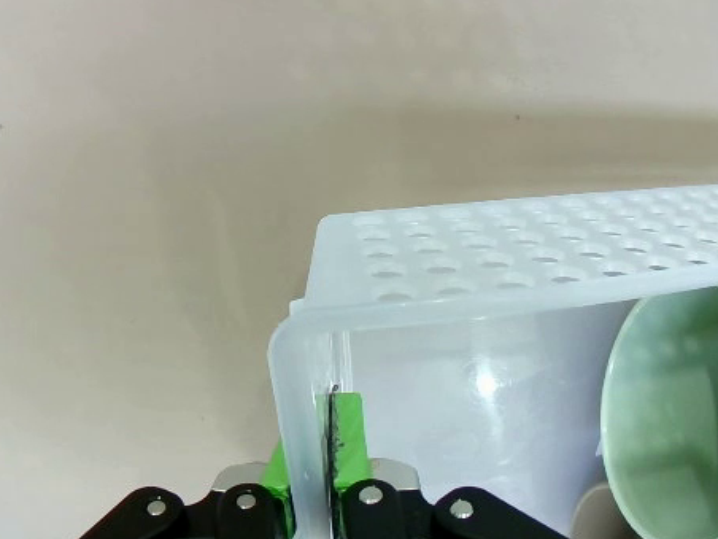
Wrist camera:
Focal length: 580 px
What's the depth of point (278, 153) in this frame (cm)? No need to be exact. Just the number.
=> 19
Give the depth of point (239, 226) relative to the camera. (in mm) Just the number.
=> 197
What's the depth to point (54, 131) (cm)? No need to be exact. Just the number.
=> 18
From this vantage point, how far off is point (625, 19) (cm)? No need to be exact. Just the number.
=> 16
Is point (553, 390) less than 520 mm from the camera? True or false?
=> True
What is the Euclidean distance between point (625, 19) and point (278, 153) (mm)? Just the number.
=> 125
